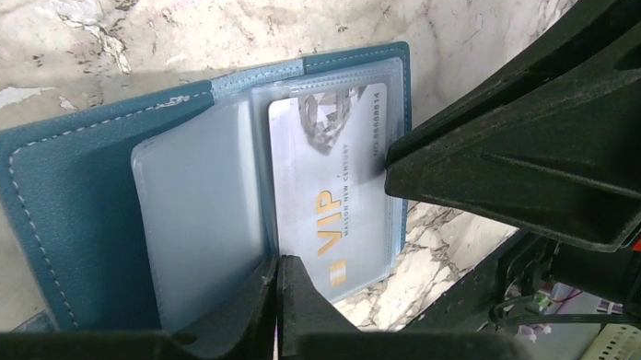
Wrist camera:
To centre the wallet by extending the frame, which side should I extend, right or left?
left

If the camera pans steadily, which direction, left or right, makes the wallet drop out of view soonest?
right

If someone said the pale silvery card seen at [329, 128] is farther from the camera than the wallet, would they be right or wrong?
right

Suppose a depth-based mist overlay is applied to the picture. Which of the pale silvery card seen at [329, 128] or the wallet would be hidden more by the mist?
the pale silvery card

